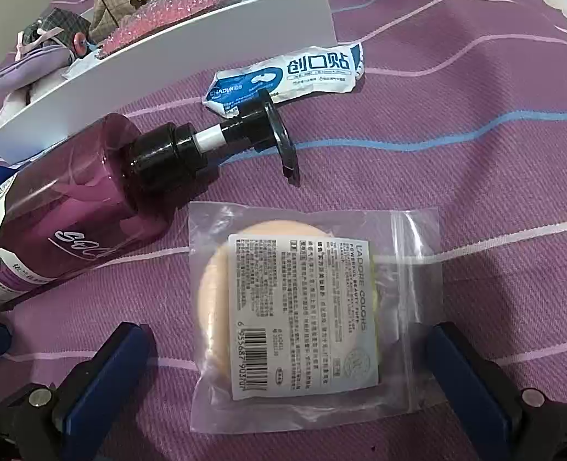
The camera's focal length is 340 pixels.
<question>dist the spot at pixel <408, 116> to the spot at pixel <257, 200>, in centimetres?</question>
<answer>6.8 centimetres</answer>
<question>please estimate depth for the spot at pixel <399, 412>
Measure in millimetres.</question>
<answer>84 millimetres</answer>
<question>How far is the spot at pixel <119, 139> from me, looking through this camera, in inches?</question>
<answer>4.6 inches</answer>
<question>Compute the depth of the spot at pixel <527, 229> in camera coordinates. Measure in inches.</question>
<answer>3.3 inches</answer>
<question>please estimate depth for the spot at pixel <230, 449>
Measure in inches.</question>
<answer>3.3 inches</answer>
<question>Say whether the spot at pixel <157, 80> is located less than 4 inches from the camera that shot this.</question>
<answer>no</answer>
